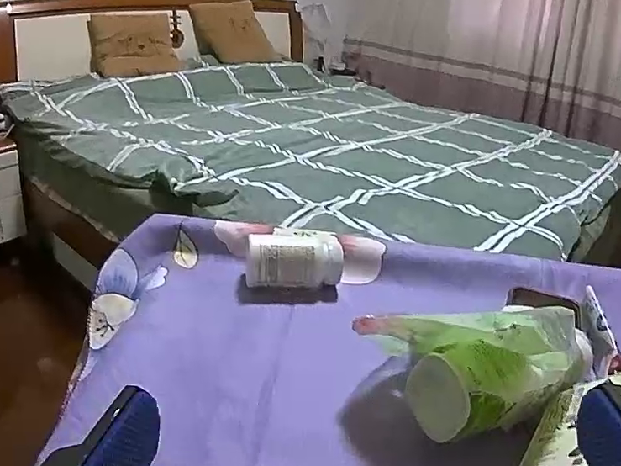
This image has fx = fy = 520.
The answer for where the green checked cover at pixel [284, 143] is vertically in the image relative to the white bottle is up.
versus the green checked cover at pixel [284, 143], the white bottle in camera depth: closer
